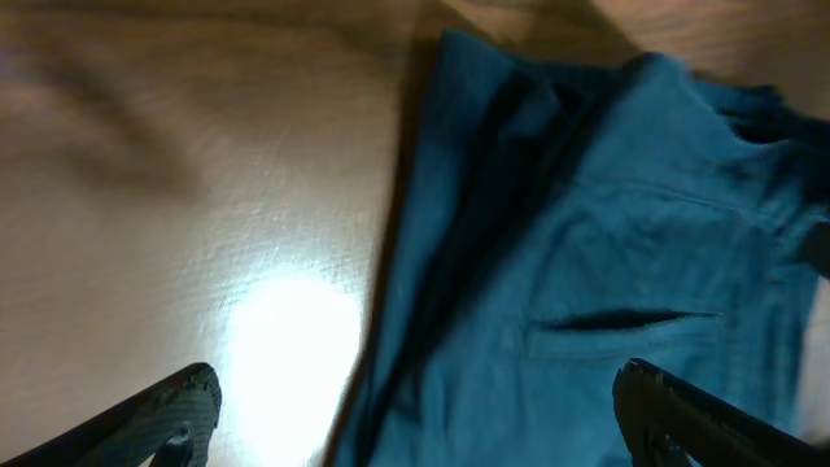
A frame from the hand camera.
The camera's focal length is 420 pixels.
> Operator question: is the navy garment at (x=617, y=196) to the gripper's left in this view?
No.
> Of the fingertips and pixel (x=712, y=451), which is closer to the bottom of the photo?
Pixel (x=712, y=451).
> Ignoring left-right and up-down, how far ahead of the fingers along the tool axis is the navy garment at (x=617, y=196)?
96 millimetres.
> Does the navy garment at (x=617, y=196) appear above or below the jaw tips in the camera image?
Above.
